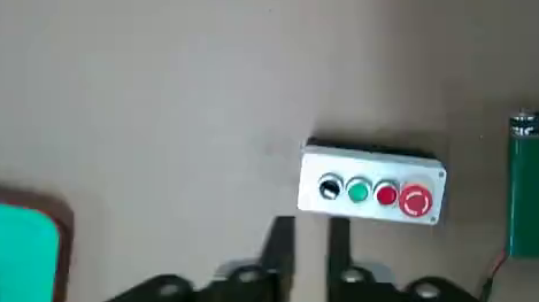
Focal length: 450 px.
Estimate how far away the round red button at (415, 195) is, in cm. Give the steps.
Real size ≈ 3.7 cm
Endpoints: (415, 184), (415, 216)
Apparent size = 216 - 184 = 32 px
Distance from the camera = focal length · real size / apparent size = 450 · 3.7 / 32 = 52.0 cm
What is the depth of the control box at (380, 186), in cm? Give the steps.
Real size ≈ 16.9 cm
Endpoints: (300, 177), (442, 193)
Apparent size = √((442 - 300)² + (193 - 177)²) = 143 px
Distance from the camera = focal length · real size / apparent size = 450 · 16.9 / 143 = 53.2 cm
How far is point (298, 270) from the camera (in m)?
0.618
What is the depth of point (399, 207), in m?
0.509
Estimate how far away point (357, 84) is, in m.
0.570
